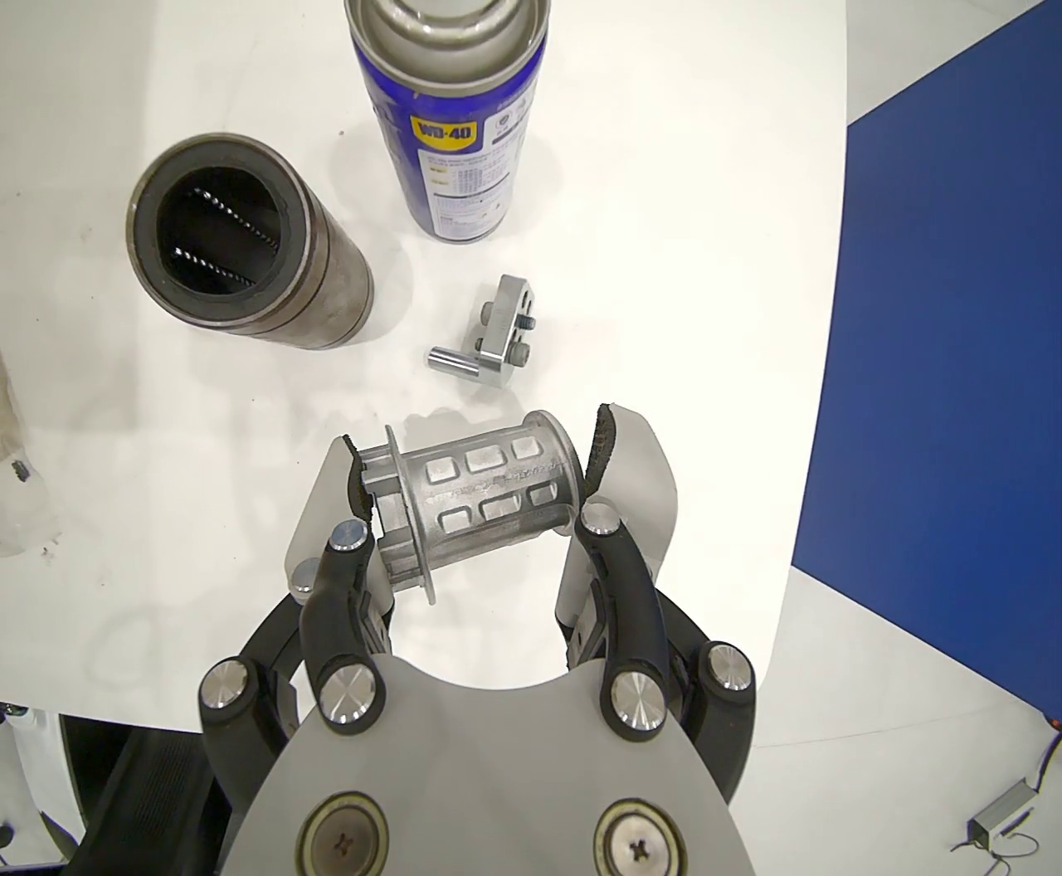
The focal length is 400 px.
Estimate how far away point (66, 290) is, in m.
0.159
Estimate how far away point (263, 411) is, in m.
0.173
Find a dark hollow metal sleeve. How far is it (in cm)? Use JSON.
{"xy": [250, 249], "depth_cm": 13.6}
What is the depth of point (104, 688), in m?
0.178
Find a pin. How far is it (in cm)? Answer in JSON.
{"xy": [454, 362], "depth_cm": 16.3}
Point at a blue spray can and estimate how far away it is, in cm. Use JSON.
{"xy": [455, 117], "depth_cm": 8.8}
